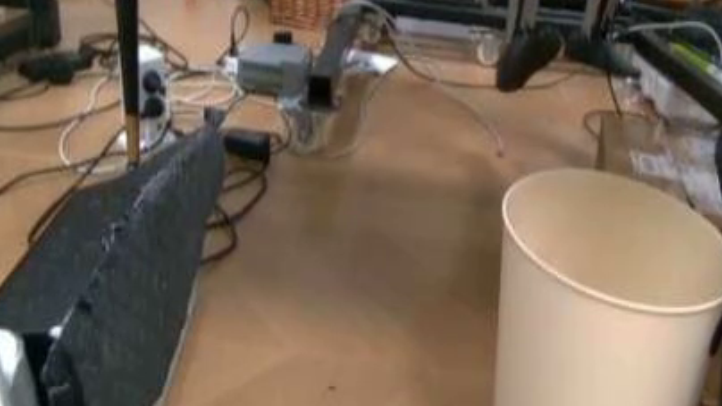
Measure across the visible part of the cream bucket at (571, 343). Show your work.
Physical span ≈ 19.1 cm
Endpoints: (497, 340), (708, 351)
Apparent span = √((708 − 497)² + (351 − 340)²) = 211 px
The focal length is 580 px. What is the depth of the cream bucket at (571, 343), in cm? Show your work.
Depth = focal length × physical span / apparent span = 580 × 19.1 / 211 = 52.5 cm
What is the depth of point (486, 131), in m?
1.503
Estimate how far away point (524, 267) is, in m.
0.536
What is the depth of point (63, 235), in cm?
8.5
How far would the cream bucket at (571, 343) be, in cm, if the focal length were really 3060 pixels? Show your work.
Depth = focal length × physical span / apparent span = 3060 × 19.1 / 211 = 277.0 cm
